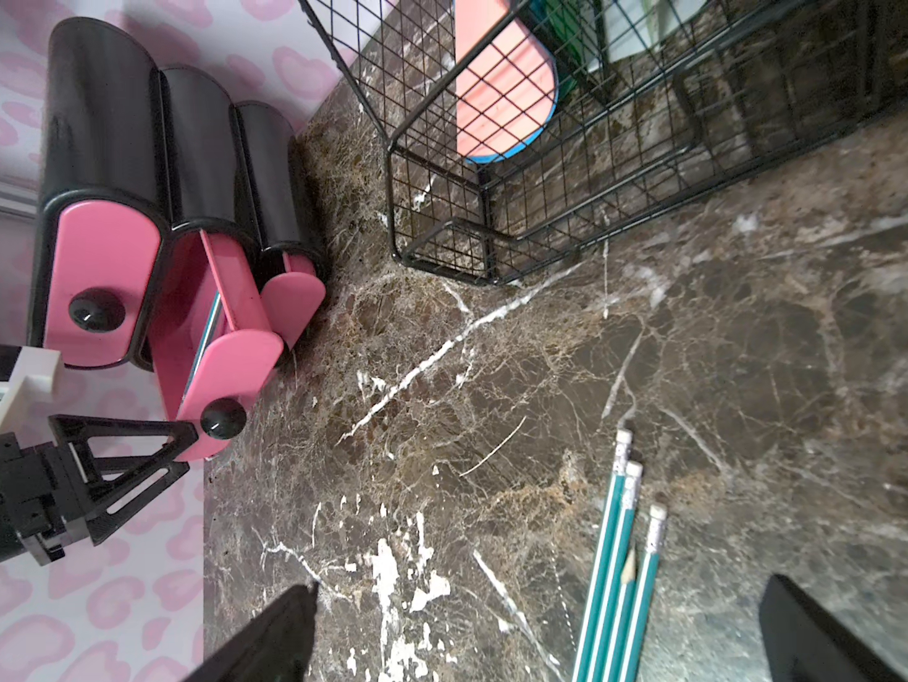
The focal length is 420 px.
Operator: For alignment with the loose teal pencils at <613, 579>, would you move the gripper left or right?
Robot: Right.
Operator: How far does the hand need to go straight ahead to be even with the loose teal pencils at <613, 579>?
Robot: 0.073 m.
